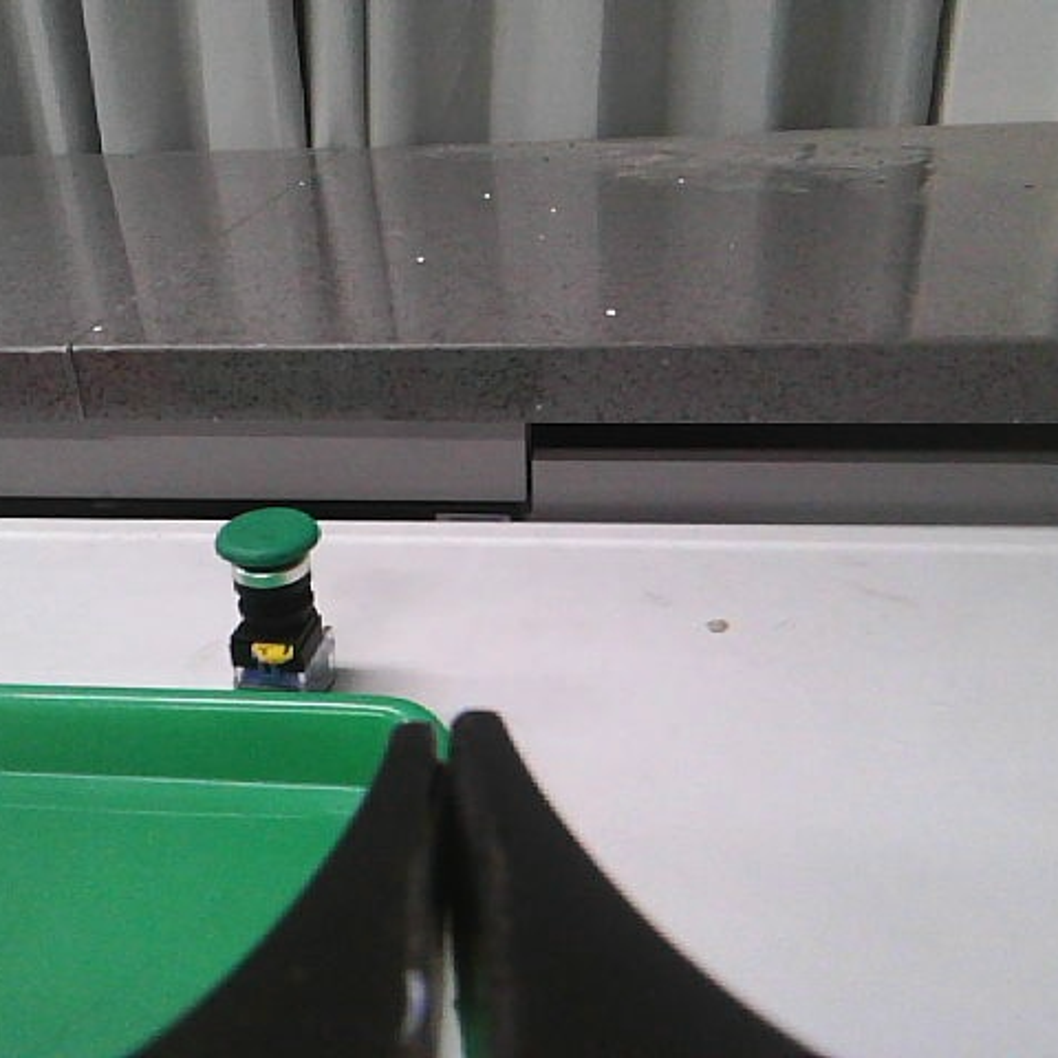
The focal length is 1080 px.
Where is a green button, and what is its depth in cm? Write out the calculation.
Position in the image: (270, 538)
Edges: (217, 538), (318, 538)
Apparent size = 318 - 217 = 101 px
Actual size ≈ 3.7 cm
Depth = focal length · actual size / apparent size = 1080 · 3.7 / 101 = 39.6 cm
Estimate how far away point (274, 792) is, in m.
0.39
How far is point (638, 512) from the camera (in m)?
0.56
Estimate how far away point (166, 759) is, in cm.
39.2
